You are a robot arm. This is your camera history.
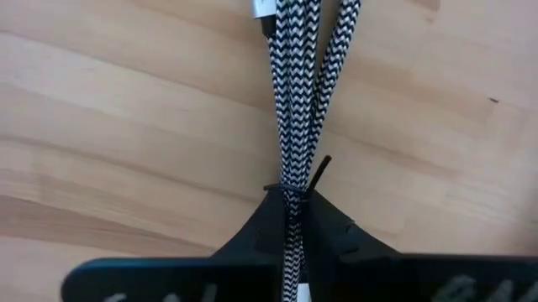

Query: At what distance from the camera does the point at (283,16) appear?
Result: The camera is 9.0 cm from the point at (283,16).
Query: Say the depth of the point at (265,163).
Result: About 11.7 cm.
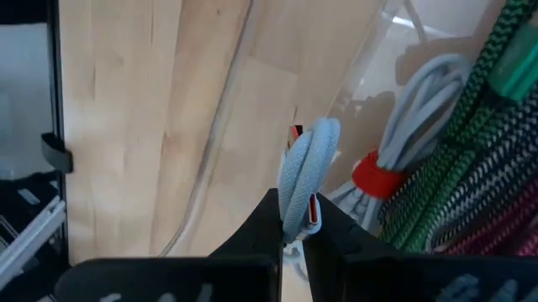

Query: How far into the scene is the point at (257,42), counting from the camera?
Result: 15.9 cm from the camera.
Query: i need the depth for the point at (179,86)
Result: It's about 19.9 cm away.
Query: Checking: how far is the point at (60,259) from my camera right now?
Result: Roughly 37.9 cm from the viewpoint.
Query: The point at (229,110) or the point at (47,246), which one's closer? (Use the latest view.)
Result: The point at (229,110) is nearer.
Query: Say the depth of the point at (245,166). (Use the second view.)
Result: Maybe 18.7 cm.
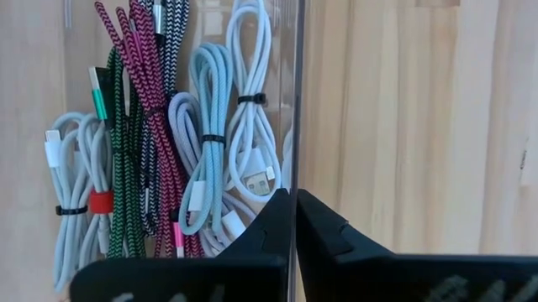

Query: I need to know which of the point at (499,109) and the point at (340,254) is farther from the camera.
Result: I'd go with the point at (499,109).
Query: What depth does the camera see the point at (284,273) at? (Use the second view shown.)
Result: I'd say 19.0 cm.
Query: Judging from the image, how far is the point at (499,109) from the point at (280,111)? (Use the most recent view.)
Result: It comes to 14.0 cm.
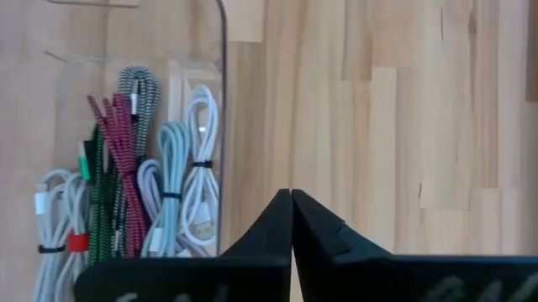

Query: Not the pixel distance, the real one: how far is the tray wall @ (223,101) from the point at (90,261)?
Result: Best guess: 16.4 cm.
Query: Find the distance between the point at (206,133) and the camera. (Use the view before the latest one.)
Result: The point at (206,133) sits about 15.6 cm away.
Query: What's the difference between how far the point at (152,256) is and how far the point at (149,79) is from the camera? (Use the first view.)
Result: The gap is 2.4 cm.
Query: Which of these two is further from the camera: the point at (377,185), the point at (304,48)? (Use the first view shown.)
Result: The point at (377,185), I'd say.
